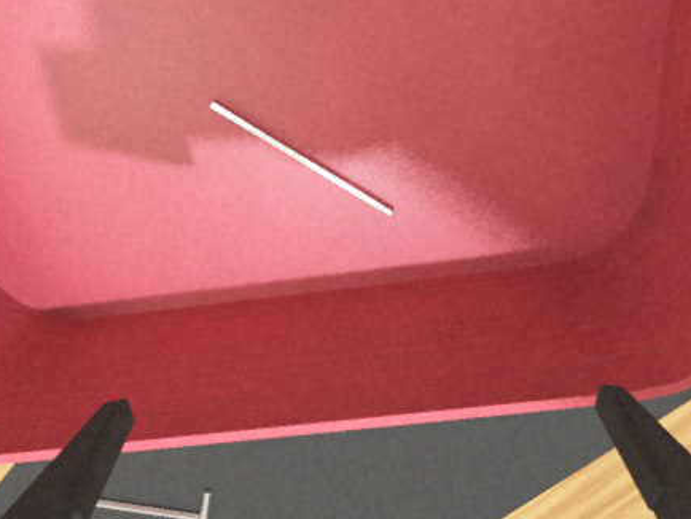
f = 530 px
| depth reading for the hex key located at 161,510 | 31.9 centimetres |
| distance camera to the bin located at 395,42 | 18.8 centimetres |
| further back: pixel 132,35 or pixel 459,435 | Pixel 459,435 |
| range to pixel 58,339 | 23.8 centimetres |
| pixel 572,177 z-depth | 21.1 centimetres |
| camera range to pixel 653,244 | 20.1 centimetres |
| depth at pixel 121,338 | 23.3 centimetres |
